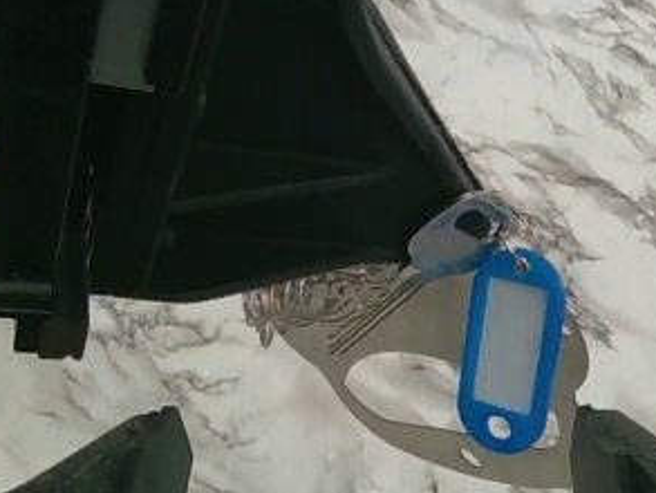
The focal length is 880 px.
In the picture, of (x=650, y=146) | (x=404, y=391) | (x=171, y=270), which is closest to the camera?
(x=171, y=270)

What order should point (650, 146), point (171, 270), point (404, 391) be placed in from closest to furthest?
point (171, 270)
point (404, 391)
point (650, 146)

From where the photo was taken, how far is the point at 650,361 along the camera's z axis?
0.474 meters

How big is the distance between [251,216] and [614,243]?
1.291 feet

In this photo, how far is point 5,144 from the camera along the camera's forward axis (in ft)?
0.382

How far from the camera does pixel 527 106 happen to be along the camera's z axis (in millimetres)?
558

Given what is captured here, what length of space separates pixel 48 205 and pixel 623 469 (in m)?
0.085

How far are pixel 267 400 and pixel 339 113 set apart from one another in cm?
29.2

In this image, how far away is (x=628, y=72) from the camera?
59.1cm

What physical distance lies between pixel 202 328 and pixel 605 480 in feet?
1.098

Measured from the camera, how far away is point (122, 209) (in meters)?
0.142

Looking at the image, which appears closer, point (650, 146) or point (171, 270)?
point (171, 270)

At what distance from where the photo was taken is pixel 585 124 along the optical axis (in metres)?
0.559

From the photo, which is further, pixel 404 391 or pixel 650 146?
pixel 650 146

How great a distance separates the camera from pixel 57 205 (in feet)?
0.407

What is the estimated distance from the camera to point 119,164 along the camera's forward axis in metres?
0.135

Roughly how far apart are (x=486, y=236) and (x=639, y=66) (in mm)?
462

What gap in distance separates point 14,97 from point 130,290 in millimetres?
50

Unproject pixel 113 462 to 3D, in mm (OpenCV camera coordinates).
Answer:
(-29, 29, 119)

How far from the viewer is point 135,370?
42.5cm

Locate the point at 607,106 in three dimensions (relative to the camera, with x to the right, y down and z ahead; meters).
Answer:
(0.184, -0.092, 0.571)

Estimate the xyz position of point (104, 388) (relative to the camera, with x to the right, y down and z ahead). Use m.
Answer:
(-0.104, 0.067, 0.418)
